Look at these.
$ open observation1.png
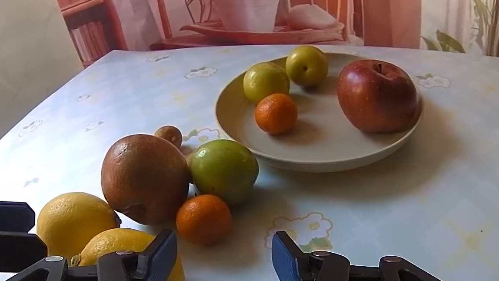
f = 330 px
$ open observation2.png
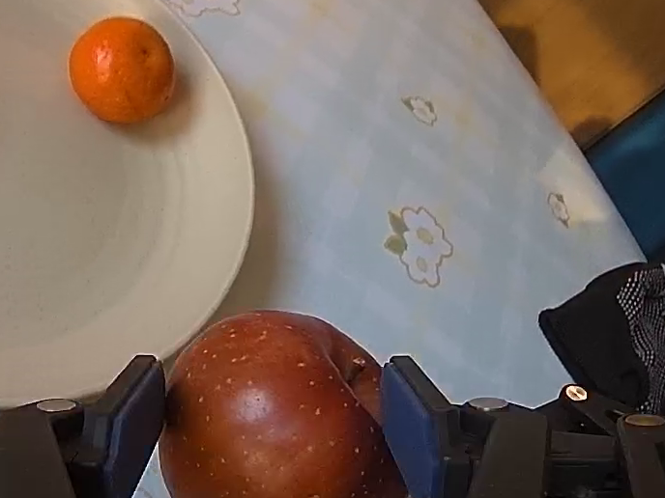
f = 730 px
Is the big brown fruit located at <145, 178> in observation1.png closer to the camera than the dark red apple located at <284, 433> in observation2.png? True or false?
False
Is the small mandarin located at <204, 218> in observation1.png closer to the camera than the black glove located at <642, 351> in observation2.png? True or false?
True
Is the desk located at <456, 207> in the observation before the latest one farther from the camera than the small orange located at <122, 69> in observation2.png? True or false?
False
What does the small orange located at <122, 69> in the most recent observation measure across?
37 mm
